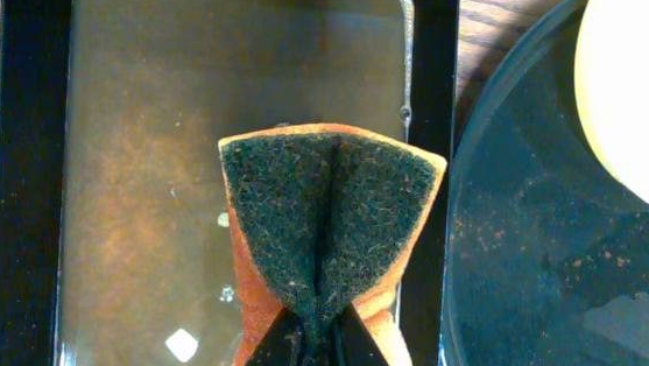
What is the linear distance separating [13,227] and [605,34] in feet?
1.001

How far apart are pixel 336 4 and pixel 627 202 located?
0.217 m

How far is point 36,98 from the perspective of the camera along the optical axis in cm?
16.0

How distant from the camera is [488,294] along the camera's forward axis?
0.729ft

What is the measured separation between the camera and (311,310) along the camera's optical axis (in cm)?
8.1

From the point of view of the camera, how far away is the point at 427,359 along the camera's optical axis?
195mm

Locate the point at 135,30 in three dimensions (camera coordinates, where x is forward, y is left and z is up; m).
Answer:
(0.187, 0.095, 0.076)

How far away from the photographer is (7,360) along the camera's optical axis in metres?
0.150

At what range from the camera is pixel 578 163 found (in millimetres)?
233

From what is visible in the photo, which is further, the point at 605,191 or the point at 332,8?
the point at 605,191

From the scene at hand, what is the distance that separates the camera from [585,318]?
0.769 feet

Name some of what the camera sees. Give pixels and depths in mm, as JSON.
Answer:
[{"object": "pan", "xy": [29, 209], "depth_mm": 158}, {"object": "folded sponge", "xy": [331, 220], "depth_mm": 88}]

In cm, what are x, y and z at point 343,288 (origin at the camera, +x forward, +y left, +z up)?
(8.3, -0.4, -2.3)

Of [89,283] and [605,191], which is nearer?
[89,283]

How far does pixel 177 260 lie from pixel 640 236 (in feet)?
0.917

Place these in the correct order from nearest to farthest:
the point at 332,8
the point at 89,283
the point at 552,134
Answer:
1. the point at 89,283
2. the point at 332,8
3. the point at 552,134

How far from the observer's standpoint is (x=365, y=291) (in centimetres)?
8.4

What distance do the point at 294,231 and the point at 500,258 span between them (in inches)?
7.09
